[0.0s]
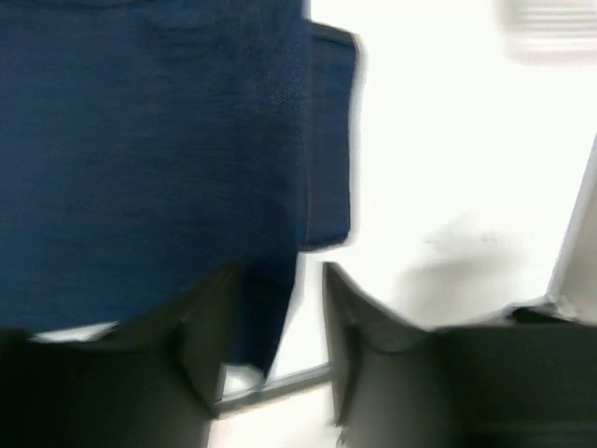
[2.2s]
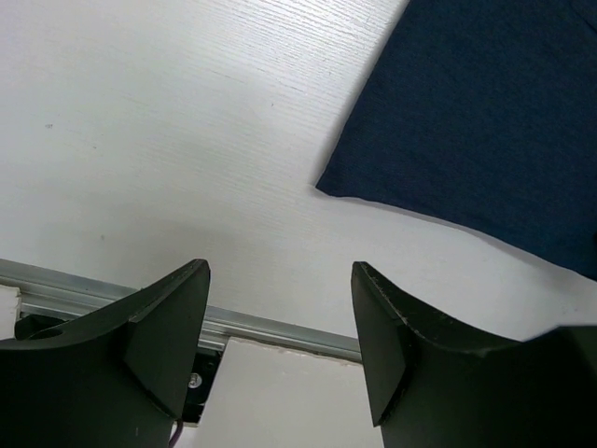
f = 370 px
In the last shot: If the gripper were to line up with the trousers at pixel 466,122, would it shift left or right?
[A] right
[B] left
[A]
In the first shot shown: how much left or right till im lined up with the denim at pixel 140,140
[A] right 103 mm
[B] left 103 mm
[B]
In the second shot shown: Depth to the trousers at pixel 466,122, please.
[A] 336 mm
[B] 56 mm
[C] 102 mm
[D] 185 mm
[A]
